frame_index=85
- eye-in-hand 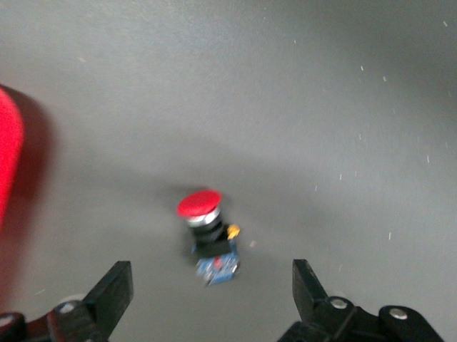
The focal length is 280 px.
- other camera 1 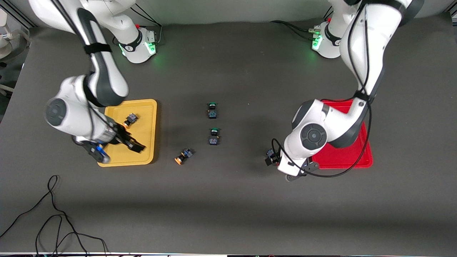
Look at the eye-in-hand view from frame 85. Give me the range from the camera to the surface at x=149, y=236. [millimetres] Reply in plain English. The surface at x=149, y=236 lies at roughly 257 millimetres from the camera.
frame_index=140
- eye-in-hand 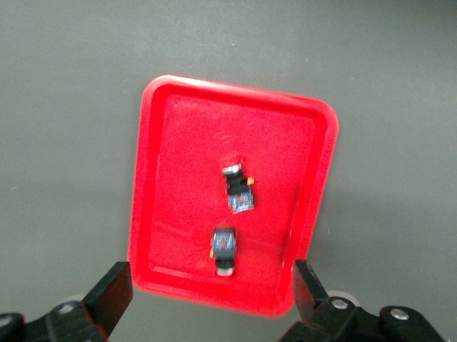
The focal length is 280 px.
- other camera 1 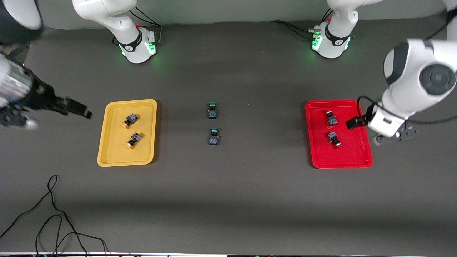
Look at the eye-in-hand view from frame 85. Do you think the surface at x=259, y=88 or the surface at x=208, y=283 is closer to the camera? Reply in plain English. Between the surface at x=259, y=88 and the surface at x=208, y=283, the one more in the foreground is the surface at x=259, y=88.
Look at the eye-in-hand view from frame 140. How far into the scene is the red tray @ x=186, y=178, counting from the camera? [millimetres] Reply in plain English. From the lens, the red tray @ x=186, y=178 is about 423 millimetres away.
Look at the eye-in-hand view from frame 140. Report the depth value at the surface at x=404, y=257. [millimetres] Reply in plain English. The distance between the lens and the surface at x=404, y=257 is 418 millimetres.
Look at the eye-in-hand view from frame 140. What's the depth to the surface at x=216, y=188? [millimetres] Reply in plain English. The surface at x=216, y=188 sits 422 millimetres from the camera.
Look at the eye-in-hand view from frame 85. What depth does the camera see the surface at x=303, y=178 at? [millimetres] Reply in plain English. Looking through the camera, the surface at x=303, y=178 is about 252 millimetres away.
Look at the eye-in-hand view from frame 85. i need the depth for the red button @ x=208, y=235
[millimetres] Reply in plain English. Along the camera's viewing axis, the red button @ x=208, y=235 is 233 millimetres out.
